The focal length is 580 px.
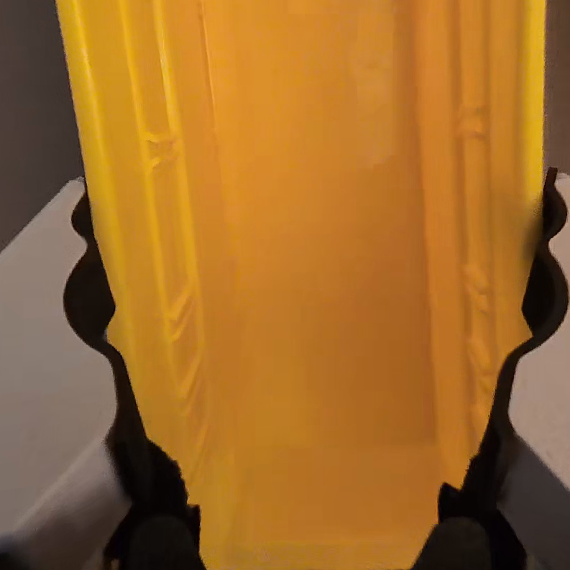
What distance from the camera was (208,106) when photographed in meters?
0.21

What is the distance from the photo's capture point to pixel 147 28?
0.500ft

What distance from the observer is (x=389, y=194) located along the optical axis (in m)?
0.22

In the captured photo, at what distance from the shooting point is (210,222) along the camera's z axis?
210 millimetres

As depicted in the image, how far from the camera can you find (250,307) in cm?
24.7
